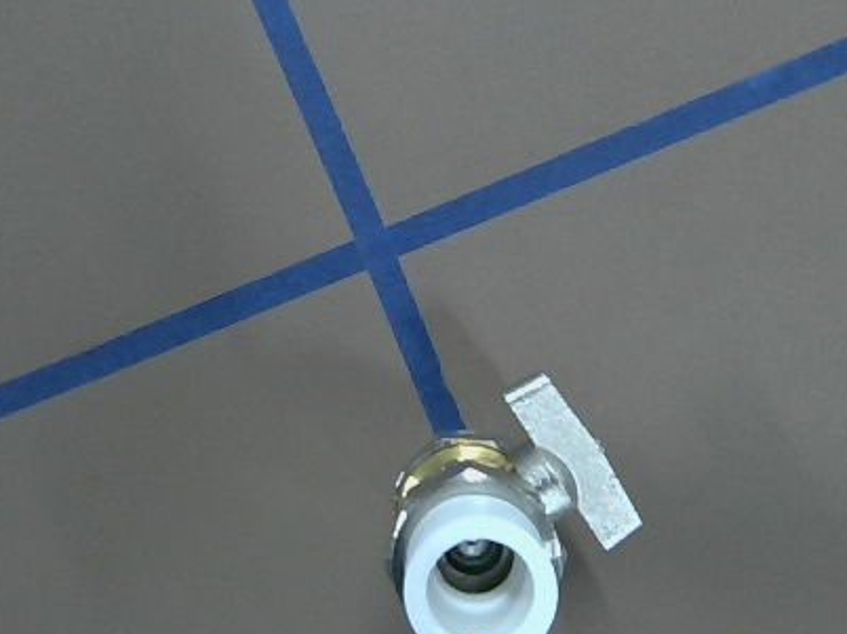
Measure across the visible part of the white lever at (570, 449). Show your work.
Physical span ≈ 4.9 cm
Edges: (526, 383), (628, 535)
Span in the image = √((628 - 526)² + (535 - 383)²) = 183 px
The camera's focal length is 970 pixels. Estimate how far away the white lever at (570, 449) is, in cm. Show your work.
Depth = focal length × physical span / span in the image = 970 × 4.9 / 183 = 26.0 cm
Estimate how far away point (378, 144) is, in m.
0.299
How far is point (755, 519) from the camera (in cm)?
30.0
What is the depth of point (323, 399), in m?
0.304
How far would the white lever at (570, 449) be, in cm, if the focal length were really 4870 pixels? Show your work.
Depth = focal length × physical span / span in the image = 4870 × 4.9 / 183 = 130.4 cm
